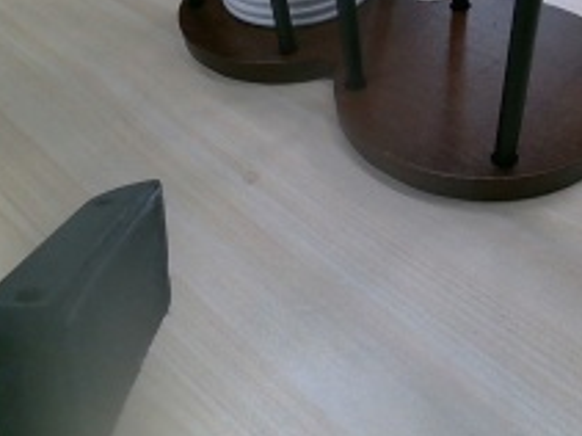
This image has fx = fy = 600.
Estimate how far from the lens the spot at (x=450, y=45) is. Measure in metres. Use a full sentence.
The image puts the spot at (x=450, y=45) at a depth of 0.224 metres.

Where along the depth axis is the spot at (x=233, y=103), counting from the camera (metres)? Use a full sentence.
Measured from the camera, the spot at (x=233, y=103) is 0.243 metres away.

The spot at (x=233, y=103) is how far from the spot at (x=450, y=45) (metres)? Use a full sentence.
The distance separating the spot at (x=450, y=45) and the spot at (x=233, y=103) is roughly 0.089 metres.

Which is at less depth: the spot at (x=368, y=327) or the spot at (x=6, y=420)? Use a full sentence.
Out of the spot at (x=368, y=327) and the spot at (x=6, y=420), closest to the camera is the spot at (x=6, y=420).

